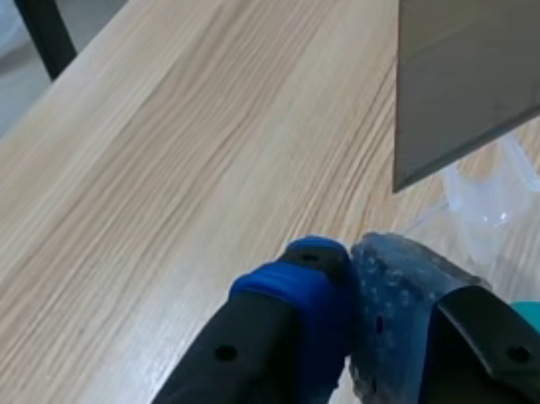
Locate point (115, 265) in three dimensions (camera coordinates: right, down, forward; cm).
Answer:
(-7.4, 3.1, 37.3)

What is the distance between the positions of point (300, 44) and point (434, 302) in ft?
1.284

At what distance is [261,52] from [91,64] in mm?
113

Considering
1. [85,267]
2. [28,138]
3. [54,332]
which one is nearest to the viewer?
[54,332]

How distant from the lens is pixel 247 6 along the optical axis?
1.705 ft

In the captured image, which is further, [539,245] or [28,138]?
[28,138]

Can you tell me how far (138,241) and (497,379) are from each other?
310 millimetres

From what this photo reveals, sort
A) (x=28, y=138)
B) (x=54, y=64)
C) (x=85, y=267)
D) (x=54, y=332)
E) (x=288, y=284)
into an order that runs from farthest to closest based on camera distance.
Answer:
(x=54, y=64) → (x=28, y=138) → (x=85, y=267) → (x=54, y=332) → (x=288, y=284)

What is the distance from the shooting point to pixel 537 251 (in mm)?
257

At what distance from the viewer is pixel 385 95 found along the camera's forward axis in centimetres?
42.5

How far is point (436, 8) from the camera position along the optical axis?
0.389ft

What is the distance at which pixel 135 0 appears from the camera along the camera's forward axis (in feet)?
1.818

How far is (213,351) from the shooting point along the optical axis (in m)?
0.091

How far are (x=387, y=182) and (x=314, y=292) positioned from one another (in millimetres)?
276

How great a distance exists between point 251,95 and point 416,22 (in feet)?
1.094

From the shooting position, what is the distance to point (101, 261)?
377 mm

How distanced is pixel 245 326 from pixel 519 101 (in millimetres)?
77

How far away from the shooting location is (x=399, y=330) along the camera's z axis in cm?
10.6

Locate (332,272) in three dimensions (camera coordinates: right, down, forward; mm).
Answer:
(9, 10, 113)

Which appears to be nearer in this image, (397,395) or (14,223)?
(397,395)

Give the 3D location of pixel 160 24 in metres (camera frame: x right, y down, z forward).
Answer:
(-0.073, -0.118, 0.525)

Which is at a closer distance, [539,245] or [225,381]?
[225,381]

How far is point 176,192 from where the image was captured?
1.319 feet
